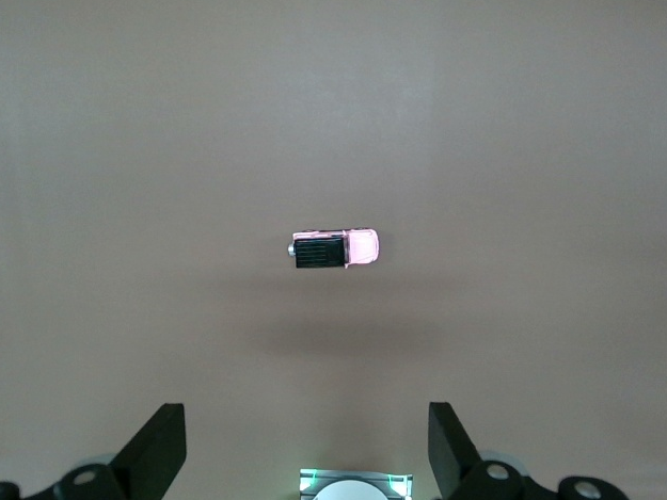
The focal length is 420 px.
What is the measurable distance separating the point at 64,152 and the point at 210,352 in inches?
14.88

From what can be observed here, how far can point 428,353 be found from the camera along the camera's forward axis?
658mm

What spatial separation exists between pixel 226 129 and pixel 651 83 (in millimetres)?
596

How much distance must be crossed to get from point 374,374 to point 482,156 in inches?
14.83

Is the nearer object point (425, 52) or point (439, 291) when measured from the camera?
point (425, 52)

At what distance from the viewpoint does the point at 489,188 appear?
0.604 meters

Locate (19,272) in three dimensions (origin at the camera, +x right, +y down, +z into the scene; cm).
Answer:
(-50.3, 3.6, 65.8)

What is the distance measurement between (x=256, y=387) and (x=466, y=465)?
2.021 feet

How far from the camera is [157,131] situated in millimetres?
607

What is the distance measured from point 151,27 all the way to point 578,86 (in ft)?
1.978

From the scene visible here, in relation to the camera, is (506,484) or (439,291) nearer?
(506,484)

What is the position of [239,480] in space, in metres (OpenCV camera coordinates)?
(-0.165, 0.405, 0.719)

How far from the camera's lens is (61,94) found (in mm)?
602

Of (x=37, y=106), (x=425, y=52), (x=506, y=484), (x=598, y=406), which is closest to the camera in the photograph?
(x=506, y=484)

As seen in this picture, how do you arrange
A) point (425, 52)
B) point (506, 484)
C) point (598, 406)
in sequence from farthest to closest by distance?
1. point (598, 406)
2. point (425, 52)
3. point (506, 484)

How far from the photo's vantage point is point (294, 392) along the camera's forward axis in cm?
68.0

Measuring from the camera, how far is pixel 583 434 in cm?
67.3

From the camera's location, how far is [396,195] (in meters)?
0.613

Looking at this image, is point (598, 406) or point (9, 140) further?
point (598, 406)

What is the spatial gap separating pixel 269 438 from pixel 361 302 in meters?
0.289

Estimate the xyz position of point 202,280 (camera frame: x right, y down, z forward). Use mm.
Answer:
(-206, 49, 650)

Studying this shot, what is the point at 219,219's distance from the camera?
630 millimetres

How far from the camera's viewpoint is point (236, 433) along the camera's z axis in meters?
0.700
